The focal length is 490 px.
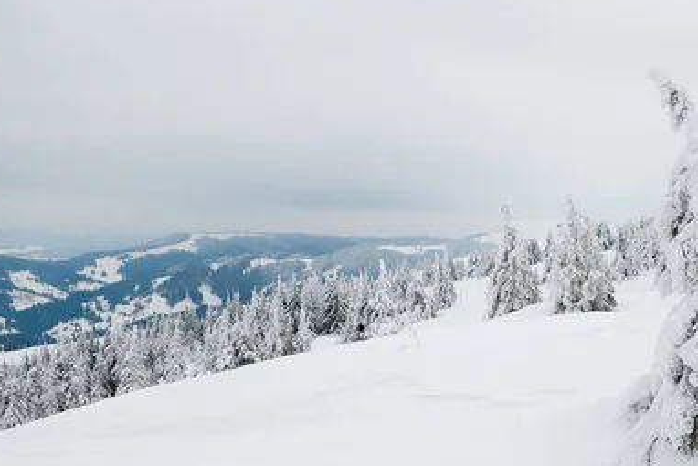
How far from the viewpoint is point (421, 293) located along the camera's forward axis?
7329 cm

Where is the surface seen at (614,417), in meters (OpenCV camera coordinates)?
(4.57, 3.18, 8.03)

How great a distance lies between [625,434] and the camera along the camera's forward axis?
748 cm

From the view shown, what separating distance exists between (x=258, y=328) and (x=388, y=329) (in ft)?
83.5

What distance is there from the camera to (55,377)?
67.3 m

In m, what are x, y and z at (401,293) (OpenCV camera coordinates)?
(8.62, 9.75, 78.80)

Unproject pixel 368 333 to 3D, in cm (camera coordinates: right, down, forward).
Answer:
(222, 1068, 5240)

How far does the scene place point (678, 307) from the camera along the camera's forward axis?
6747 mm

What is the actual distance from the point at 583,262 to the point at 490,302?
11684 millimetres

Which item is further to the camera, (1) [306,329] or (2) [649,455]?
(1) [306,329]

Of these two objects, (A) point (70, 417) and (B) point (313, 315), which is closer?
(A) point (70, 417)

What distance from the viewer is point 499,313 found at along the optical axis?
39.9 metres

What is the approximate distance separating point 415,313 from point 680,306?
59354 mm

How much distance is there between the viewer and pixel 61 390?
6312 centimetres

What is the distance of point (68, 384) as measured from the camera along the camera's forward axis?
215 ft

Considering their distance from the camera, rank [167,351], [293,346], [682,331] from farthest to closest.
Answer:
[167,351], [293,346], [682,331]

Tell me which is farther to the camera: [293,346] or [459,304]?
[459,304]

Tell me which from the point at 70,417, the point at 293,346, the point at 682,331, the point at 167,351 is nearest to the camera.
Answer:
the point at 682,331

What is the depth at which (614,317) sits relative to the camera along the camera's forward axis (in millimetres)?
17626

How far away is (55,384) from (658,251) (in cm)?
7298

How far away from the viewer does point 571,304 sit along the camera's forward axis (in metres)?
29.1

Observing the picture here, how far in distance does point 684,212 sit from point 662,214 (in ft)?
0.98

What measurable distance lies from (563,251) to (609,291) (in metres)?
3.82
